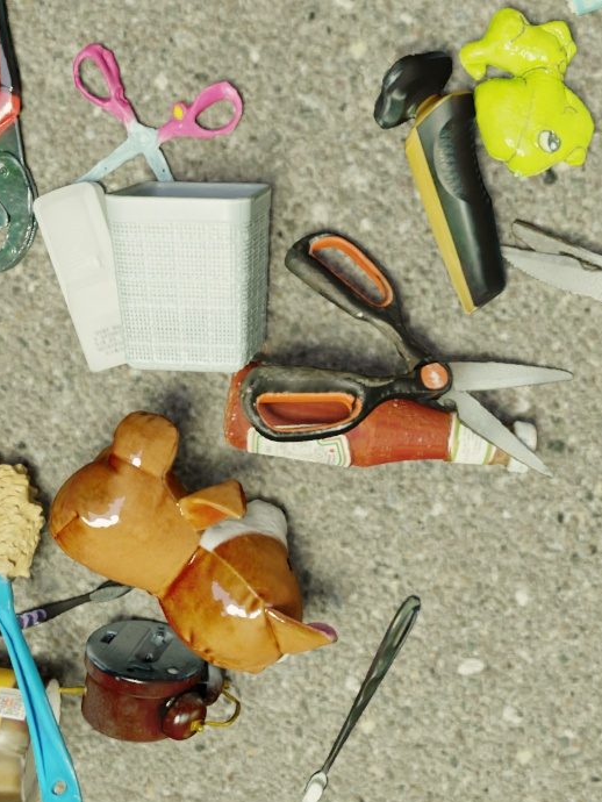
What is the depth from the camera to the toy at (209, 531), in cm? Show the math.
Edges: (93, 458), (327, 645)
Physical size parallel to the image plane ~ 20.2 cm
Size in the image = sqrt((327 - 93)**2 + (645 - 458)**2) = 300 px
Focal length ~ 1070 px
Distance = focal length * physical size / size in the image = 1070 * 20.2 / 300 = 72.0 cm
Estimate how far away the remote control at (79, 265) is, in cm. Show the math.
Edges: (66, 185), (121, 365)
Physical size parallel to the image plane ~ 12.9 cm
Size in the image = sqrt((121 - 66)**2 + (365 - 185)**2) = 188 px
Distance = focal length * physical size / size in the image = 1070 * 12.9 / 188 = 73.4 cm
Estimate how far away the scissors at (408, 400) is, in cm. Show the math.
Edges: (236, 375), (571, 375)
Physical size parallel to the image plane ~ 21.6 cm
Size in the image = 571 - 236 = 335 px
Distance = focal length * physical size / size in the image = 1070 * 21.6 / 335 = 69.0 cm
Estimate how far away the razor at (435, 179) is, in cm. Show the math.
Edges: (399, 59), (505, 285)
Physical size parallel to the image plane ~ 16.1 cm
Size in the image = sqrt((505 - 399)**2 + (285 - 59)**2) = 250 px
Distance = focal length * physical size / size in the image = 1070 * 16.1 / 250 = 68.9 cm
